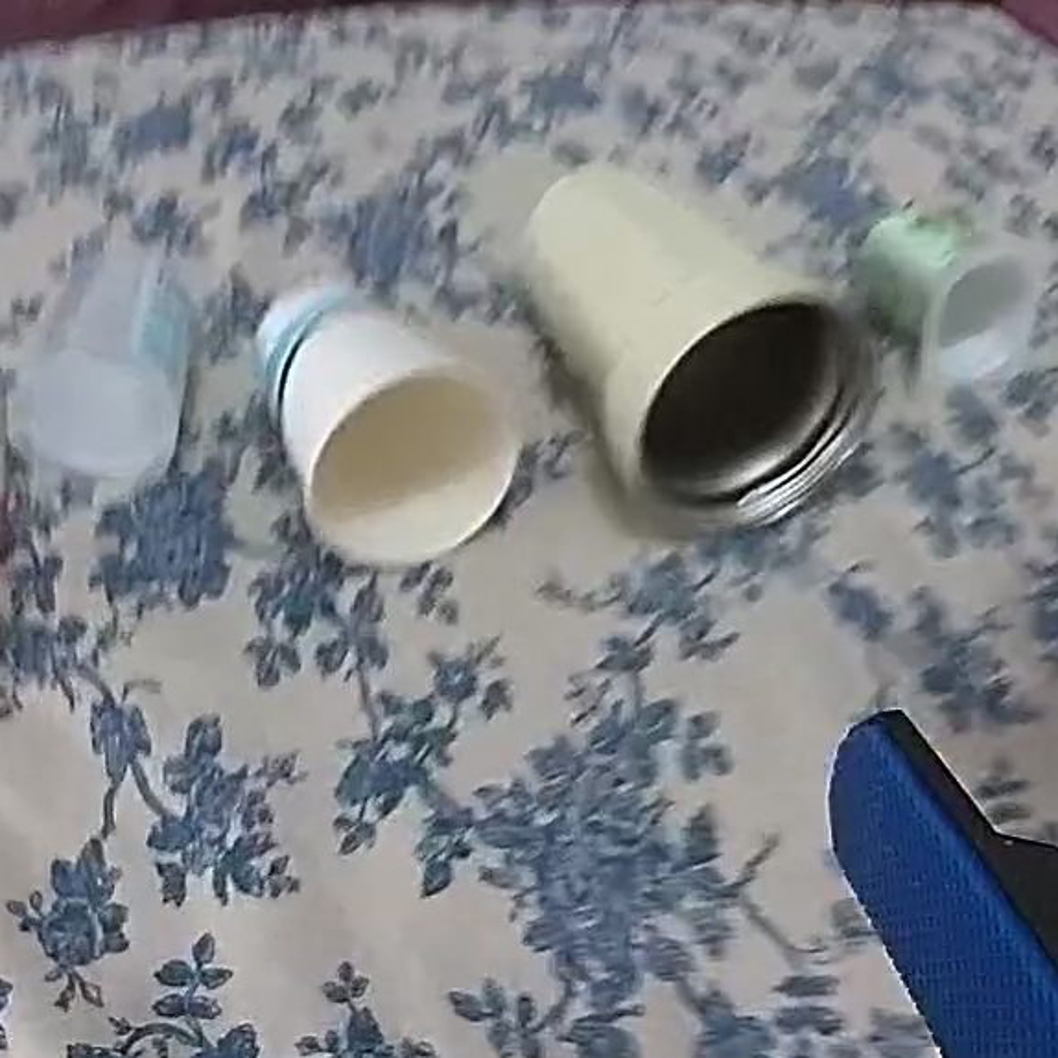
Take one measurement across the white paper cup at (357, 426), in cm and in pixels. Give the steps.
Real size ≈ 6.4 cm
Edge pixels: (287, 450), (488, 382)
Size in pixels = √((488 − 287)² + (450 − 382)²) = 212 px
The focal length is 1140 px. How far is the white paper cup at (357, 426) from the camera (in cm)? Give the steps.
Depth = focal length × real size ÷ size in pixels = 1140 × 6.4 ÷ 212 = 34.4 cm
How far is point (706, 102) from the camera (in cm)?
63.2
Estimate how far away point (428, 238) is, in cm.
51.7
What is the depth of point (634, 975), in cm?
25.4
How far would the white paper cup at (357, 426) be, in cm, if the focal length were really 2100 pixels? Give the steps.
Depth = focal length × real size ÷ size in pixels = 2100 × 6.4 ÷ 212 = 63.4 cm
